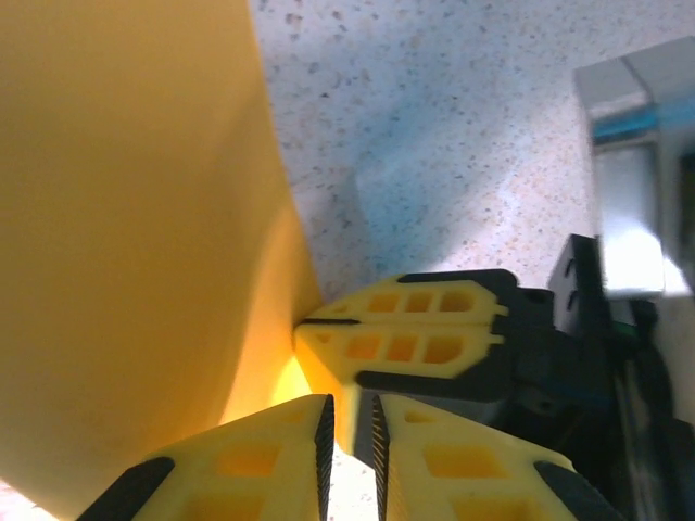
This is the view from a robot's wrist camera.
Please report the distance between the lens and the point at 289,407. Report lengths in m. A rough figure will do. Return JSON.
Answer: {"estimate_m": 0.08}
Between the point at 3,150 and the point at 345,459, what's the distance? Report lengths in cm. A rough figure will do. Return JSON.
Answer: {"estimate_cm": 18}
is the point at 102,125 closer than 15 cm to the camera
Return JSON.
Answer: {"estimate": true}
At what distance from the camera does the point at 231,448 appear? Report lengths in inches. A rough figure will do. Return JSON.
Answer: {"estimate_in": 3}
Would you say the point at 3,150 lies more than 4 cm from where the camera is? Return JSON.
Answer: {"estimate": true}
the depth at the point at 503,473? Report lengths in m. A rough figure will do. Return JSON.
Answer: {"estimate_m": 0.06}
